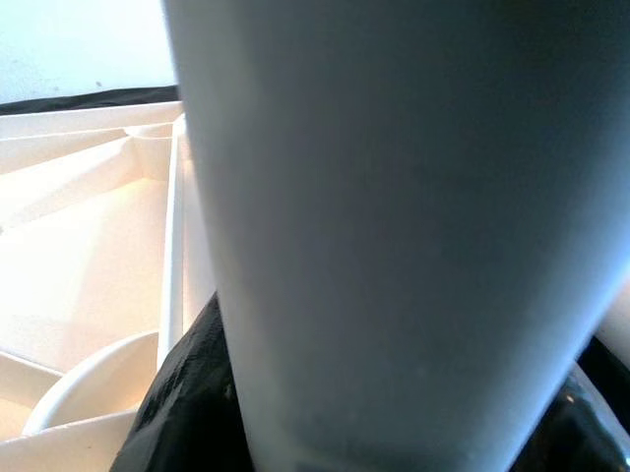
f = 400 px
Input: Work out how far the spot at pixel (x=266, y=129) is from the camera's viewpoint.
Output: The z-distance from the camera to the spot at pixel (x=266, y=129) is 0.049m.
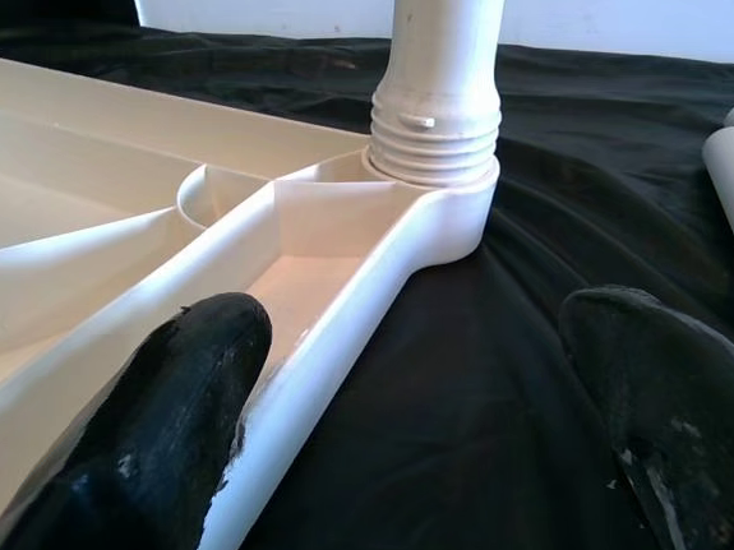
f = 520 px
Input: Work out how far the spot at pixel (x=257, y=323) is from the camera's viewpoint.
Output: The z-distance from the camera to the spot at pixel (x=257, y=323) is 0.092m.
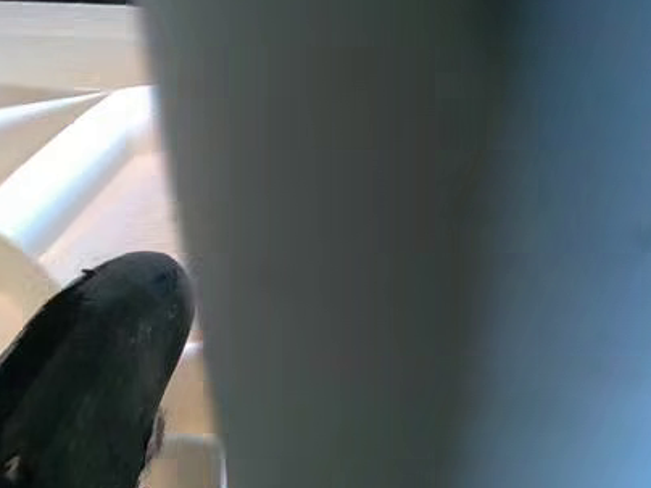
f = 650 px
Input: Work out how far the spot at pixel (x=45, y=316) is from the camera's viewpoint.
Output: The z-distance from the camera to the spot at pixel (x=45, y=316) is 0.075m.
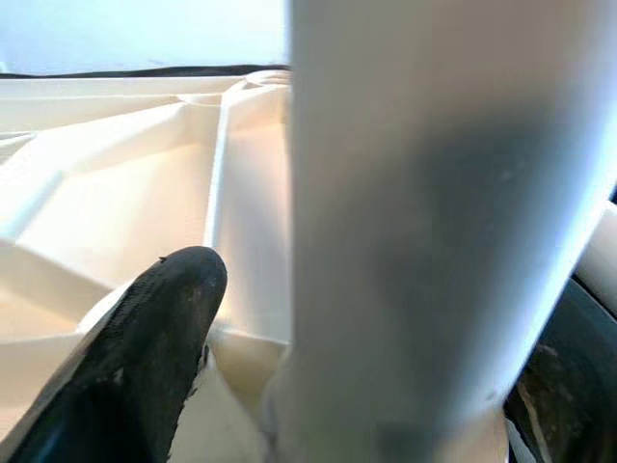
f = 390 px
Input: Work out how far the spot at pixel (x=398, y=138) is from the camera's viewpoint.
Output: The z-distance from the camera to the spot at pixel (x=398, y=138) is 0.065m.
